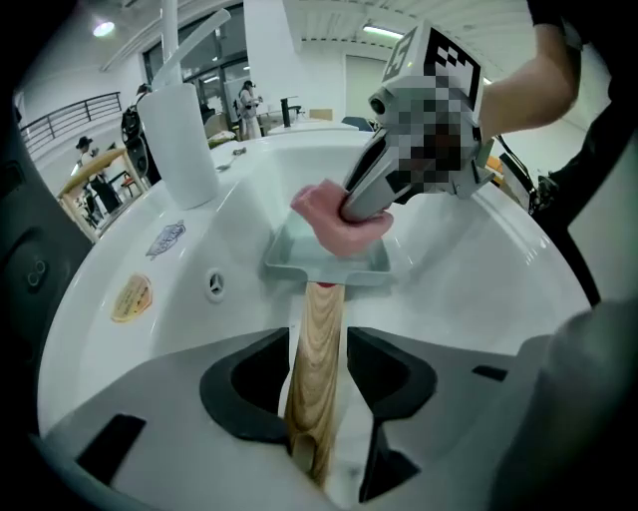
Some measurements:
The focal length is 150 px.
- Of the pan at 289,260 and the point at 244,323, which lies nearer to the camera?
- The point at 244,323.
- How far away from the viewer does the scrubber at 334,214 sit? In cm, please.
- About 14.2 centimeters.
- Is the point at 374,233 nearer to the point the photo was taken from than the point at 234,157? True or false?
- True.
